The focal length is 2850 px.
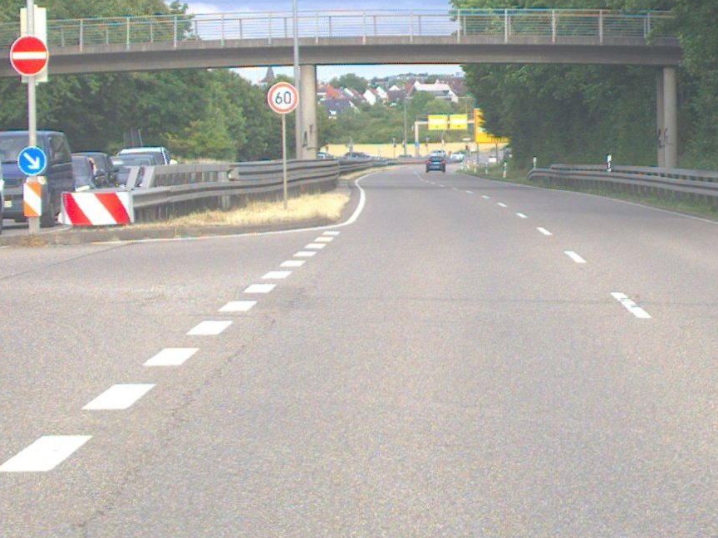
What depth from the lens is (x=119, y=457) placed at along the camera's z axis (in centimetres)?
1382

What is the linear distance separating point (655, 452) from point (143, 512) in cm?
321

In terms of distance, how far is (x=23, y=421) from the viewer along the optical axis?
1567 cm

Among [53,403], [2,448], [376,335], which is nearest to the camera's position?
[2,448]

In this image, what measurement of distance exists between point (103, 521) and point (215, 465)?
205 centimetres

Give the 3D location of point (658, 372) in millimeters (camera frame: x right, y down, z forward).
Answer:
(1985, 683, 18832)

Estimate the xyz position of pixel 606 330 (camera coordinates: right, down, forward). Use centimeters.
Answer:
(198, 49, 2282)

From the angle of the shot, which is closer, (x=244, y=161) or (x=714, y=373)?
(x=714, y=373)

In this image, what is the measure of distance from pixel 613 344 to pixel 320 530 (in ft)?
33.7

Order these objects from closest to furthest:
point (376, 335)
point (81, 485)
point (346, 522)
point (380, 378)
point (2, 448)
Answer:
point (346, 522) → point (81, 485) → point (2, 448) → point (380, 378) → point (376, 335)

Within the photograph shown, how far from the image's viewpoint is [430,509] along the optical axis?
1177cm

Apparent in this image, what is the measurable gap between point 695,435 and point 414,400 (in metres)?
2.29

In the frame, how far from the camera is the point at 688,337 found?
22.2m

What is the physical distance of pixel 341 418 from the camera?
1563 cm

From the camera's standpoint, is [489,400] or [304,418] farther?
[489,400]

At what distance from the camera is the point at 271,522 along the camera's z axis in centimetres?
1154

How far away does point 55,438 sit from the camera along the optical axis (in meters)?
14.6

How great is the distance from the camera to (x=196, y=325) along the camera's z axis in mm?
23669

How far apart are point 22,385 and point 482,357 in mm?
3610

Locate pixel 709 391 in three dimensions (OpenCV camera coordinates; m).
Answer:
(2.15, 0.75, 17.41)

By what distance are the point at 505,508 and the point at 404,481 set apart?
3.44 ft

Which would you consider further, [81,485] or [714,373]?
[714,373]

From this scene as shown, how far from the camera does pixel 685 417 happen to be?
1580cm
